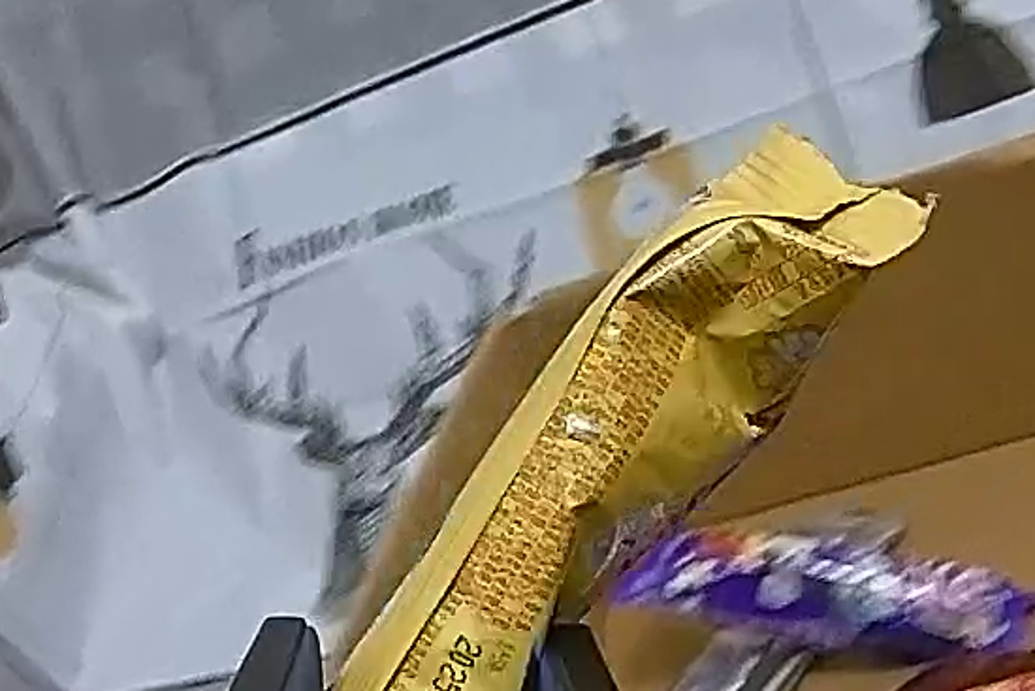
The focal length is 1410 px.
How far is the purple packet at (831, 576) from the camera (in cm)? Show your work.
Actual size: about 3.3 cm
Edges: (815, 650), (840, 536)
Size in pixels = sqrt((840 - 815)^2 + (650 - 536)^2) = 117 px
Distance from the camera = focal length * actual size / size in pixels = 1410 * 3.3 / 117 = 39.8 cm
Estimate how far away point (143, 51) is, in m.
0.81
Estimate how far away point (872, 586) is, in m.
0.38
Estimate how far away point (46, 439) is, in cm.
70.9
